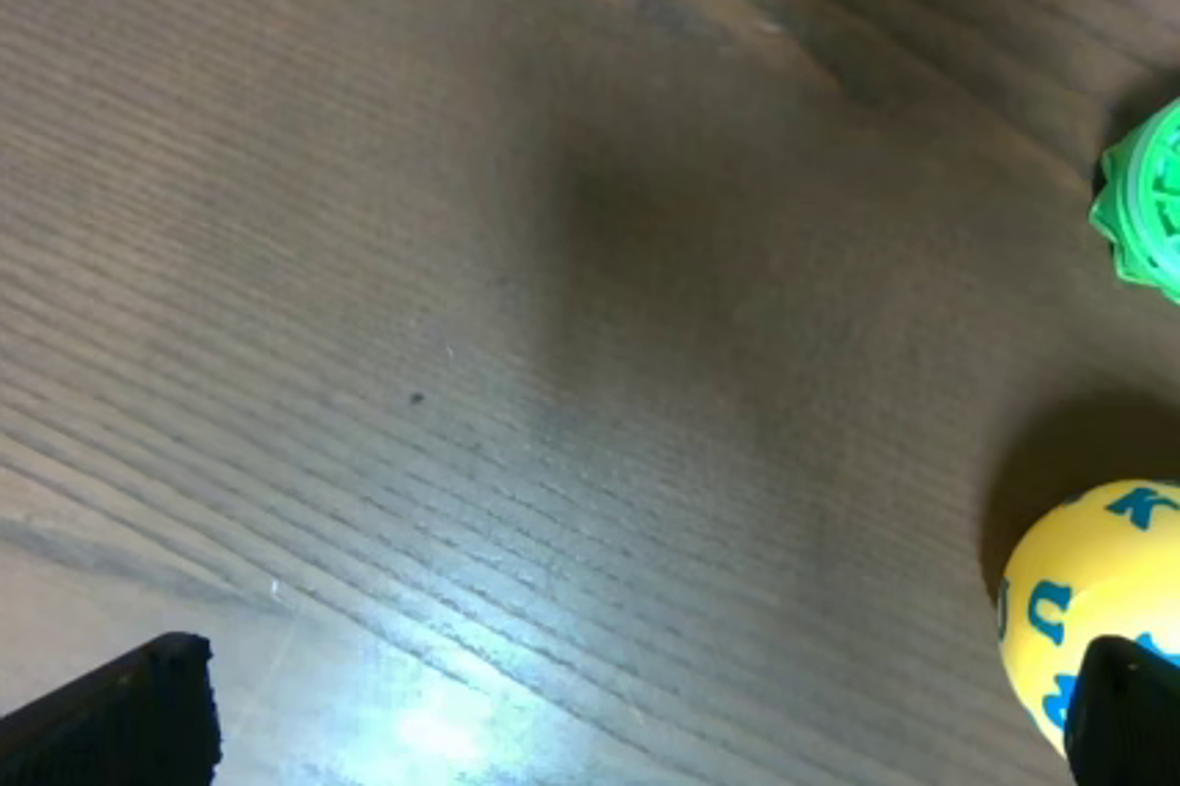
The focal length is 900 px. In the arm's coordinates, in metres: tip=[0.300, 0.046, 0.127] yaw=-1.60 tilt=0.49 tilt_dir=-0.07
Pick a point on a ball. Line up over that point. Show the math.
Ball: at (1148, 563)
Spot straight below the gripper: (615, 518)
Error right in the image ≈ 0.107 m
Error up in the image ≈ -0.002 m
Image right, in the arm's axes = (cos(yaw), sin(yaw)) = (cos(-1.60), sin(-1.60)) = (-0.029, -1.000)
Image up, in the arm's axes = (-sin(yaw), cos(yaw)) = (1.000, -0.029)
Move = error right × image right + error up × image up = 0.107 × (-0.029, -1.000) + (-0.002) × (1.000, -0.029) = (-0.005, -0.107) m
New position = tip + move = (0.300, 0.046) + (-0.005, -0.107) = (0.295, -0.061) m
Distance to move = √((-0.005)² + (-0.107)²) = 0.107 m
Lined up before moving (within 0.02 m)? 0.107 ≥ 0.02, so no
